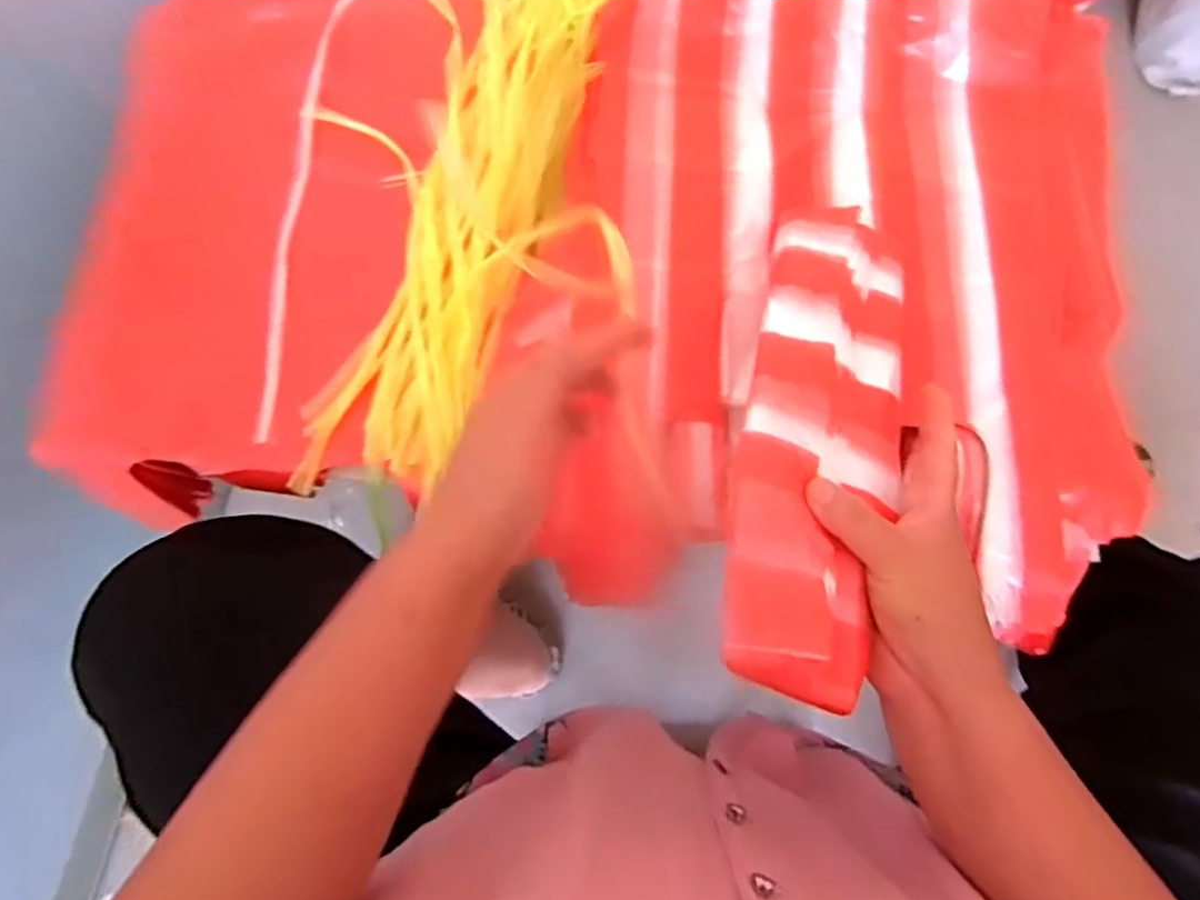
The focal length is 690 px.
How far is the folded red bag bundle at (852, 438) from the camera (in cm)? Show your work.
Edge pixels: (855, 211), (762, 688)
True size ≈ 27.6 cm
Size in the image = √((855 − 762)² + (688 − 211)²) = 486 px
Distance = focal length × true size / size in the image = 690 × 27.6 / 486 = 39.2 cm
